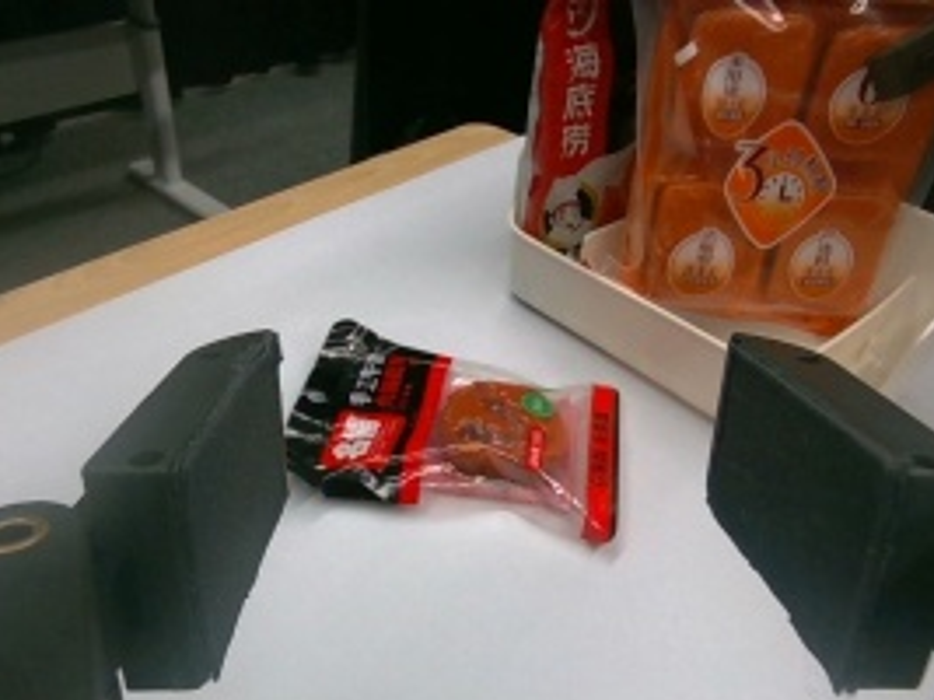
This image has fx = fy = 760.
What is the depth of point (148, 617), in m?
0.077
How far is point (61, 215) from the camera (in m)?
1.785
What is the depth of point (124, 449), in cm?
7.6
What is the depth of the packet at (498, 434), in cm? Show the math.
Physical size ≈ 15.4 cm
Edges: (299, 400), (616, 455)
Apparent size = √((616 − 299)² + (455 − 400)²) = 322 px
Depth = focal length × physical size ÷ apparent size = 760 × 15.4 ÷ 322 = 36.3 cm
